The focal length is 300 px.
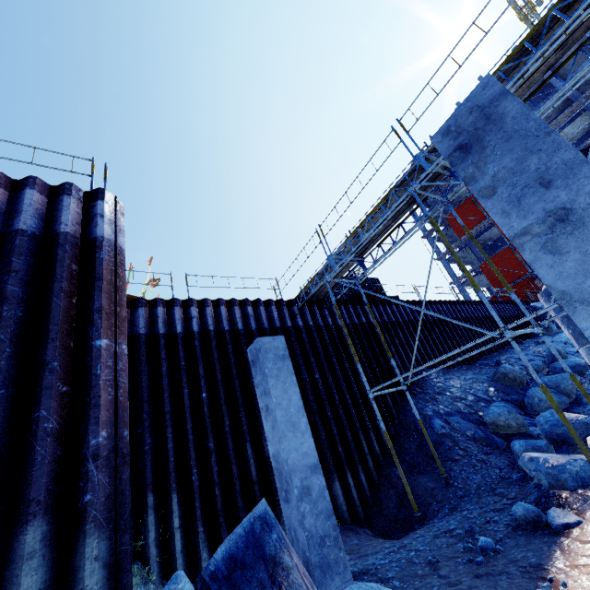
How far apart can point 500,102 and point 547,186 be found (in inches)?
31.9

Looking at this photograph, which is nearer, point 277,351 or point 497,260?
point 277,351

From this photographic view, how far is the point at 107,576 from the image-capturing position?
3.15 meters

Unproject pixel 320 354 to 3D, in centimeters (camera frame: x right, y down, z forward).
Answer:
(96, 225, 1116)

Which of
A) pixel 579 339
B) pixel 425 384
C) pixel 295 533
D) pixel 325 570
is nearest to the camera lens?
pixel 325 570

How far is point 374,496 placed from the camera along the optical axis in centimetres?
915

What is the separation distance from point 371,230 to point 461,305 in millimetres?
13327

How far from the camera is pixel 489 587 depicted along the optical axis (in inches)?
155

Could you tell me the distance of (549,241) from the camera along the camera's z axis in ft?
6.71

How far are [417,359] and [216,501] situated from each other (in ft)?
33.8

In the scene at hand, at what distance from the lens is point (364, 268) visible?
420 inches

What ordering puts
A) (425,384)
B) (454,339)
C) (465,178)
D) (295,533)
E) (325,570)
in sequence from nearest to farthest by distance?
(465,178) < (325,570) < (295,533) < (425,384) < (454,339)

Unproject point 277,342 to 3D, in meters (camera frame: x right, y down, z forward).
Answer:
(-0.37, 0.98, 6.09)

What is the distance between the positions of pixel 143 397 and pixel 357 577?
239 inches

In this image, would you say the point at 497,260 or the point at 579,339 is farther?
the point at 497,260

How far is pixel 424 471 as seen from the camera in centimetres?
917

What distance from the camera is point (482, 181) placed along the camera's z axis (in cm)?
242

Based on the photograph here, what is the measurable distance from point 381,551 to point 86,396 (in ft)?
21.5

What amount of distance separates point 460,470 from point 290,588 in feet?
26.0

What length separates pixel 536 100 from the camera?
3612 cm

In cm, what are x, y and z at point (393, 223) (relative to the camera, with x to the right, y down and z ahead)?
(315, -229, 946)

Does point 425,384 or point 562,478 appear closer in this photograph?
point 562,478

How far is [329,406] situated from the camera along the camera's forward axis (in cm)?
1031
